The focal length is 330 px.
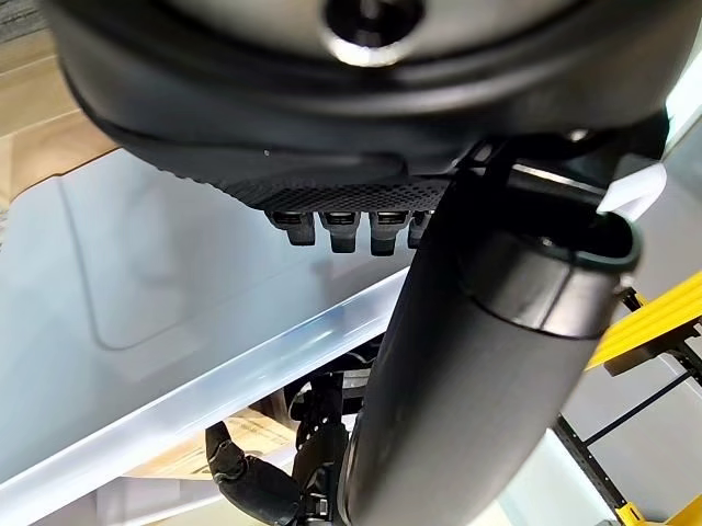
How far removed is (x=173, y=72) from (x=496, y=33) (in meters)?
0.04

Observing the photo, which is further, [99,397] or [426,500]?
[99,397]

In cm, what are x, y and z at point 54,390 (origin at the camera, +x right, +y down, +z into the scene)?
(-20.7, 7.3, 21.8)

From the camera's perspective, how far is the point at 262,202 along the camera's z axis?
0.09 metres

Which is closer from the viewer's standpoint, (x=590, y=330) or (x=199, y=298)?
(x=590, y=330)

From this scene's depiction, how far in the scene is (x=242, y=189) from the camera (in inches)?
2.97

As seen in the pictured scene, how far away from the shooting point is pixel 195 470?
0.36 metres

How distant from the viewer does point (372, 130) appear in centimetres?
4.9

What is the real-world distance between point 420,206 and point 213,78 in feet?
0.19

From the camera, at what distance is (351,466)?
0.09 meters

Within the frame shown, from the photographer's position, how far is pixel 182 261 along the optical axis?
0.763ft

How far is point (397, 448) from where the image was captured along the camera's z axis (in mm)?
75

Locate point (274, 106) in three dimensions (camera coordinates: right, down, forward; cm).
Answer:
(-1.3, -2.4, 4.6)

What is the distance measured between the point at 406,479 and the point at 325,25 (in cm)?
8.7

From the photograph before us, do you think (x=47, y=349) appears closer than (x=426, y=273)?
No

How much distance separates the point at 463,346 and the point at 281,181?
46 millimetres

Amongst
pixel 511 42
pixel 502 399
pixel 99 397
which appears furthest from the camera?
pixel 99 397

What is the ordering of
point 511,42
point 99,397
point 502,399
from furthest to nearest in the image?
point 99,397
point 502,399
point 511,42

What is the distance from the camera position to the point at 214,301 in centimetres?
21.2

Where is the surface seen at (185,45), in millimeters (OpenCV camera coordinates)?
(-22, -29, 40)

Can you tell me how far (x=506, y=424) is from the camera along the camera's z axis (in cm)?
6.5

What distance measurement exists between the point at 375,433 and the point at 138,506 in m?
0.43

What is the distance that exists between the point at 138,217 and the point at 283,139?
0.28m
